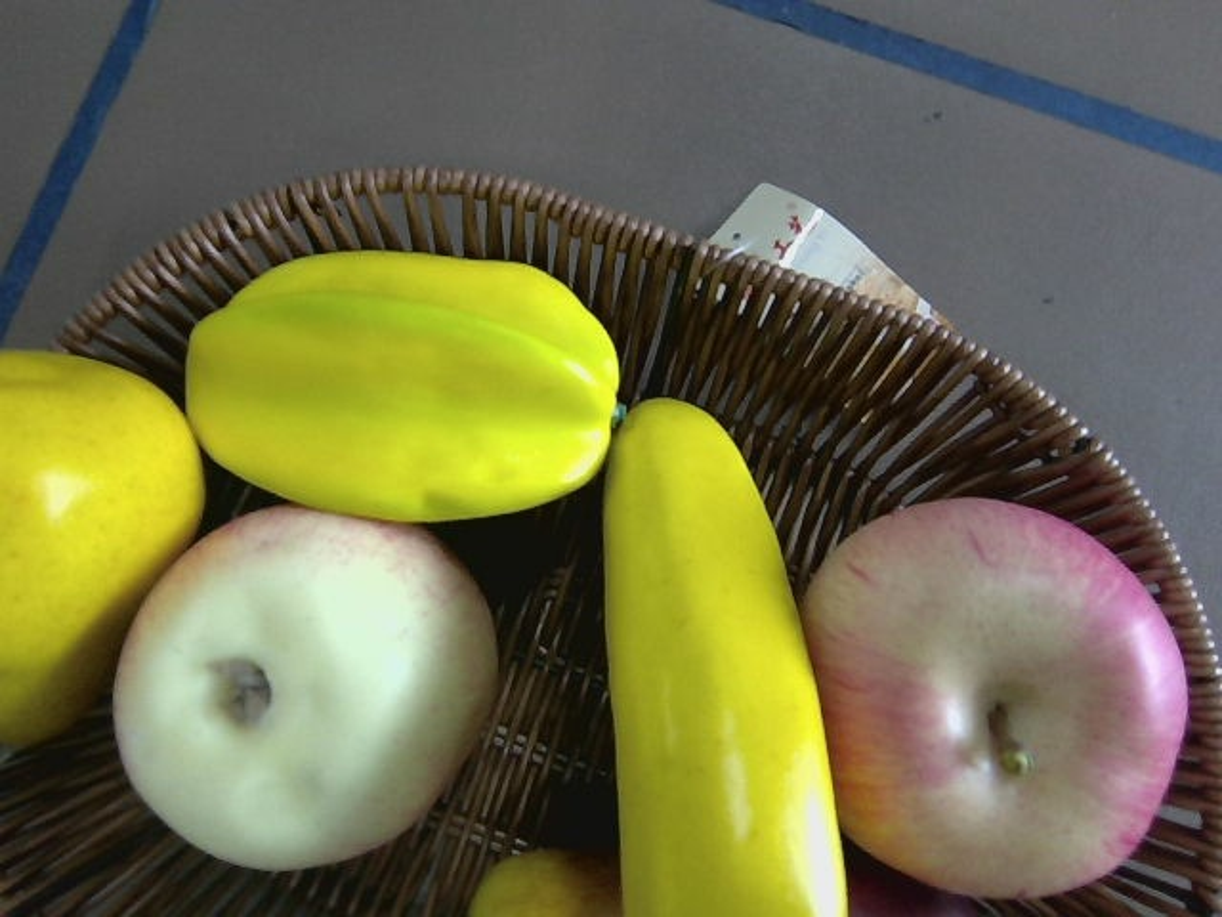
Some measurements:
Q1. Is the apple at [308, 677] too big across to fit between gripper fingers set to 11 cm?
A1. Nope

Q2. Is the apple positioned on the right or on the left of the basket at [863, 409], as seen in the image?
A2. Left

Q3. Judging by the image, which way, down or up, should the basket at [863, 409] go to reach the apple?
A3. Down

